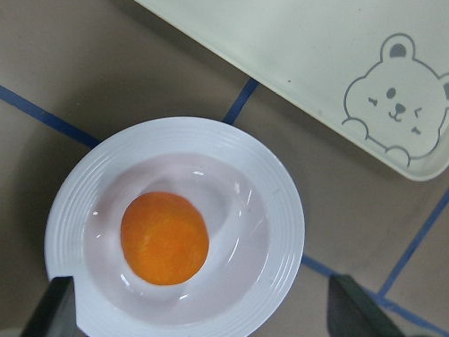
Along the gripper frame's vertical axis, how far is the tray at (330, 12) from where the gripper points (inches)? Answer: Up: 5.7 inches
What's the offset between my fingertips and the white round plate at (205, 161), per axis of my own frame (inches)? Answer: Right: 0.8 inches, up: 0.6 inches, forward: 7.7 inches
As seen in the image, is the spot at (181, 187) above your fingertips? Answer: Yes
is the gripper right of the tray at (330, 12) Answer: No
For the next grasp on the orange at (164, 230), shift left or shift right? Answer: Left
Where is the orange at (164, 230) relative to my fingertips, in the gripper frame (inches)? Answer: Left: 0.6 inches, down: 1.1 inches, forward: 5.8 inches
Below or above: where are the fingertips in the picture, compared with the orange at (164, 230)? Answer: Below
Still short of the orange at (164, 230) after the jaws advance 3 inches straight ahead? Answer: Yes
